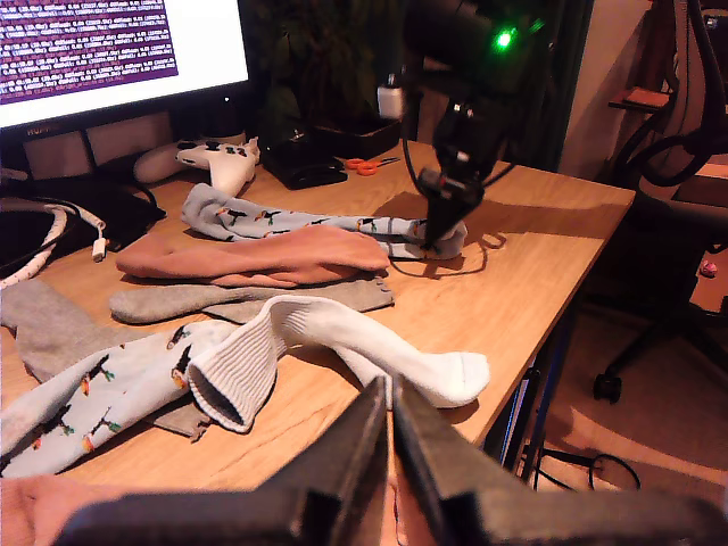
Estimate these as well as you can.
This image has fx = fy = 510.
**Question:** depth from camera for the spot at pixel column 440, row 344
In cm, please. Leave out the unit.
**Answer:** 42.6

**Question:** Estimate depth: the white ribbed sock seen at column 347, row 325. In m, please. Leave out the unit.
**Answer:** 0.359

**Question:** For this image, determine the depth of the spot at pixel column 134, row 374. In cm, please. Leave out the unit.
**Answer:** 35.4

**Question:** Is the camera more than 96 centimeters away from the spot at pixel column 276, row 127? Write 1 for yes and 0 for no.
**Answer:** 0

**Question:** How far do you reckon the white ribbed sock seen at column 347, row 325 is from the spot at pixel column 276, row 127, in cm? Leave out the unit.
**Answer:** 49.4

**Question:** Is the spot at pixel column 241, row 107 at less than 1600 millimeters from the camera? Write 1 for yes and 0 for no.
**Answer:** 1

